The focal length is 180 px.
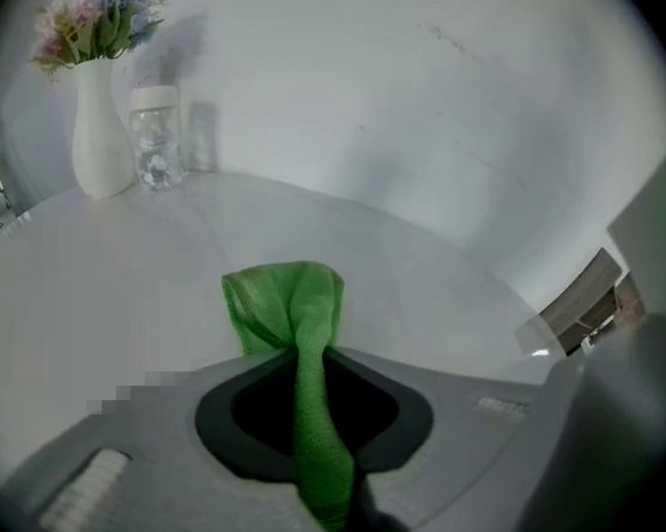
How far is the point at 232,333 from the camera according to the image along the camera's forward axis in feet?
0.360

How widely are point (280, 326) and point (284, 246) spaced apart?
9.8 cm

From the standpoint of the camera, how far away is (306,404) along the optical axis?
0.087 m

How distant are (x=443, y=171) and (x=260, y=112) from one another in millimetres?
319

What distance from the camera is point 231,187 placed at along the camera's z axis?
237 mm

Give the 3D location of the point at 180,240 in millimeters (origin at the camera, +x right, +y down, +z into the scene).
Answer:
(-153, -25, 144)

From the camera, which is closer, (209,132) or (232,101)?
(232,101)

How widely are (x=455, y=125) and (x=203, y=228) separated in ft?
1.277

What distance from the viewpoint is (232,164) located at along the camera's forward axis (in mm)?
271

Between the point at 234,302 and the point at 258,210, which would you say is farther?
the point at 258,210

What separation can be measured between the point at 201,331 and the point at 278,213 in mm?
167

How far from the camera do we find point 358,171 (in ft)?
0.924

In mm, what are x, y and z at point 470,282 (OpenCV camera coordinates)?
(219, 27, 257)

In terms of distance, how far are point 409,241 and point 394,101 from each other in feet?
0.706

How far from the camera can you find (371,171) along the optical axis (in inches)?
11.04

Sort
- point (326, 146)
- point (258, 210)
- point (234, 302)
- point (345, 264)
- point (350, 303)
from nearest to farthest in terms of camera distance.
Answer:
point (234, 302), point (350, 303), point (345, 264), point (258, 210), point (326, 146)

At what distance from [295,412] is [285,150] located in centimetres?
33.0

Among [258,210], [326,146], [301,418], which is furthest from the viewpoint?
[326,146]

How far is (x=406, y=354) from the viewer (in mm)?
142

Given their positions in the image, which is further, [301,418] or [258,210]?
[258,210]

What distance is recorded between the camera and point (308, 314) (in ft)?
0.367

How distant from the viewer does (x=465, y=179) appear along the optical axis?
0.896 feet

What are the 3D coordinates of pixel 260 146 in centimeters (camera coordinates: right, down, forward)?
(-11.8, -20.1, 25.3)
